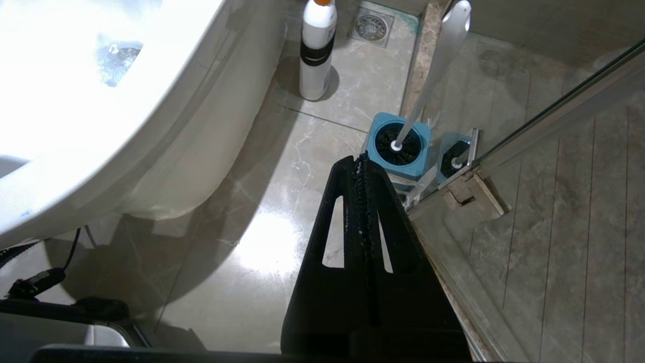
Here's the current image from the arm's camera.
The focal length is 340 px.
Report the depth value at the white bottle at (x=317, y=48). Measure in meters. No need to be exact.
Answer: 0.60 m
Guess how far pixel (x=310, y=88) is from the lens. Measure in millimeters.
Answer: 715 mm
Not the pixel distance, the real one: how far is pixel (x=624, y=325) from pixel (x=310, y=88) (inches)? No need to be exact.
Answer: 31 in
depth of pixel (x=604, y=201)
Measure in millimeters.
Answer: 732 mm
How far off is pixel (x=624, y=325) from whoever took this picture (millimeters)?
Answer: 658 mm
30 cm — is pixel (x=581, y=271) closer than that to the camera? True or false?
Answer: false
